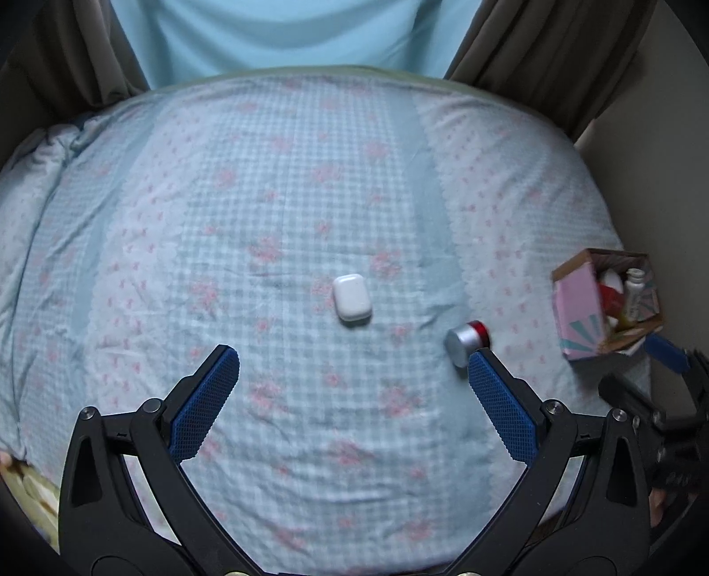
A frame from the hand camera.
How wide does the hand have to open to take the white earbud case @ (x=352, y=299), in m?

I'd say 0.044 meters.

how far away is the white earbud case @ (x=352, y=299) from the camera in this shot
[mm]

Estimated at 335 millimeters.

